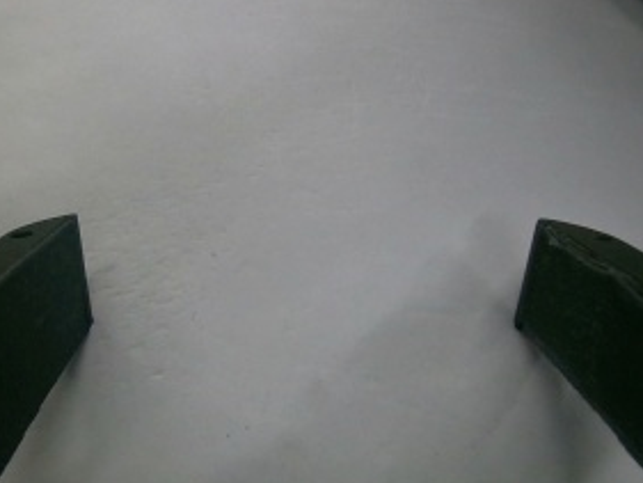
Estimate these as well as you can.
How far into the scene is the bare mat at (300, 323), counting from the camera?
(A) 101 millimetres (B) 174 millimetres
A

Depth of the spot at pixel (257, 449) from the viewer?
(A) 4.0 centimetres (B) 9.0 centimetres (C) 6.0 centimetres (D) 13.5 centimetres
B

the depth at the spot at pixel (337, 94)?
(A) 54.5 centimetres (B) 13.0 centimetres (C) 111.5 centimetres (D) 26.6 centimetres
B

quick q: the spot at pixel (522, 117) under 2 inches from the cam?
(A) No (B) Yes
A

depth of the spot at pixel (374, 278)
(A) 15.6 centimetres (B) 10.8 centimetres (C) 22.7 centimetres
B

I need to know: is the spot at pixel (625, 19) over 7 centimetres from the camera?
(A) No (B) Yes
B

